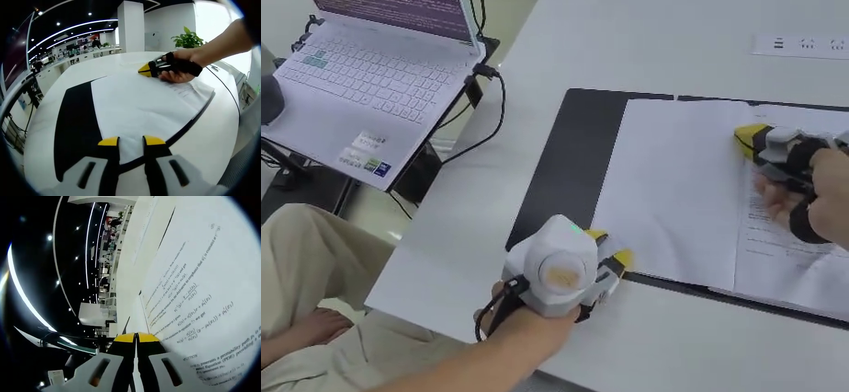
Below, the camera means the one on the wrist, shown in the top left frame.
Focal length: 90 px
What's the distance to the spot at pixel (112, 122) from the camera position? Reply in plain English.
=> The spot at pixel (112, 122) lies at roughly 14.9 centimetres from the camera.
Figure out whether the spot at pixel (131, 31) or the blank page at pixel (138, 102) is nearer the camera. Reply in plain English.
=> Comparing the blank page at pixel (138, 102) with the spot at pixel (131, 31), the nearer to the camera is the blank page at pixel (138, 102).
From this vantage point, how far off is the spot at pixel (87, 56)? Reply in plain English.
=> Seen from the camera, the spot at pixel (87, 56) lies at a depth of 181.6 centimetres.
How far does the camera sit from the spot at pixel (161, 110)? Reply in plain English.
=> The depth at the spot at pixel (161, 110) is 16.2 centimetres.
